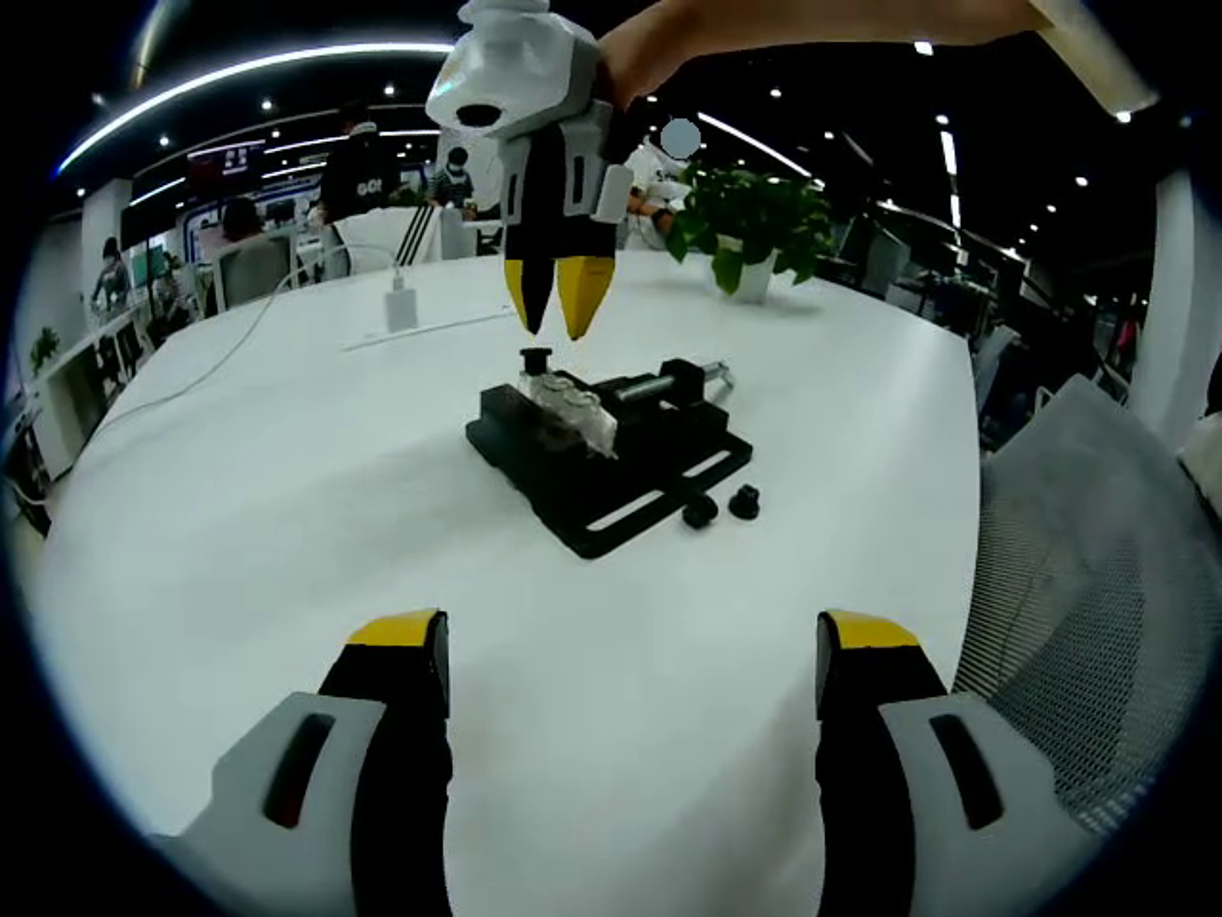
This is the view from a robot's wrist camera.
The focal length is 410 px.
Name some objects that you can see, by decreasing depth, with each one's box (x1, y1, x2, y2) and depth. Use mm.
- gray mesh chair: [859, 225, 911, 298]; 3819 mm
- green potted plant: [666, 166, 832, 302]; 662 mm
- white power adapter: [384, 273, 418, 334]; 402 mm
- small black knob: [727, 485, 760, 520]; 221 mm
- small black knob: [519, 348, 552, 376]; 217 mm
- small black knob: [682, 495, 718, 529]; 208 mm
- clear plastic part: [519, 373, 617, 458]; 206 mm

